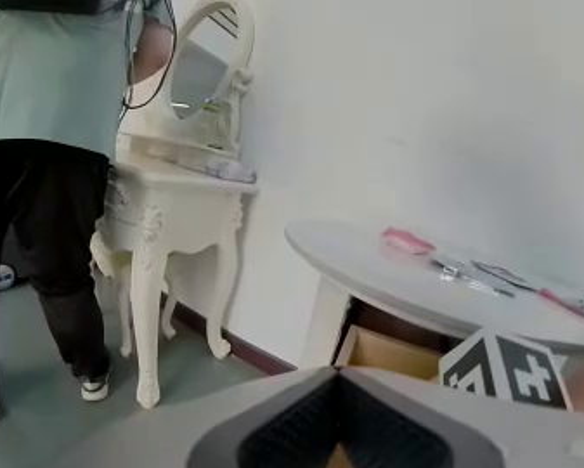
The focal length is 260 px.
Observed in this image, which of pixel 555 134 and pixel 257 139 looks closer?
pixel 555 134

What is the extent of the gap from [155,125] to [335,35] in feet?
3.005

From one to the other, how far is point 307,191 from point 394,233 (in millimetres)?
498

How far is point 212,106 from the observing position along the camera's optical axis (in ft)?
3.086

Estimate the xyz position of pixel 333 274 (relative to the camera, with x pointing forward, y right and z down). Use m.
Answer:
(0.268, 0.043, 0.043)

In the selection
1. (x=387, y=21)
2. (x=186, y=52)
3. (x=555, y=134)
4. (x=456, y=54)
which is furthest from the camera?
(x=186, y=52)

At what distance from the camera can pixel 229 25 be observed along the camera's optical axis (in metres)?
1.009

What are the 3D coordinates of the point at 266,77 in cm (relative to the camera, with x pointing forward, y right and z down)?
(95.9, -11.7, -61.6)

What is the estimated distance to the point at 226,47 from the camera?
1.042 m

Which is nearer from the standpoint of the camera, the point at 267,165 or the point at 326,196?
the point at 326,196

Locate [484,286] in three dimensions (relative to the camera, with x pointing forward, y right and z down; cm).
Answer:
(30.7, 27.3, 7.6)

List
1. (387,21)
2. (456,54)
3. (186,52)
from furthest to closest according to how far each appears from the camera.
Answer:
(186,52), (387,21), (456,54)

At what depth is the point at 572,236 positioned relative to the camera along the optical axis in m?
0.521

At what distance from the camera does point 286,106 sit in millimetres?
929

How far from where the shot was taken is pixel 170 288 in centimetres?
111.6

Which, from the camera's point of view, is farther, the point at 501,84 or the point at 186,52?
the point at 186,52

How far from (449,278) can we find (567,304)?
0.793 ft

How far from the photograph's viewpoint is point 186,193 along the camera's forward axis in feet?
2.406

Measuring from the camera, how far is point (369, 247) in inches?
16.61

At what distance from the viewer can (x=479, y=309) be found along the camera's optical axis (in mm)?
227

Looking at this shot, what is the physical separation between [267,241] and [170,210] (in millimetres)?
404

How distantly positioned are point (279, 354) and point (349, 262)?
0.894 meters

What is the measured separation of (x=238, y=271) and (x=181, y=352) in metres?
0.474
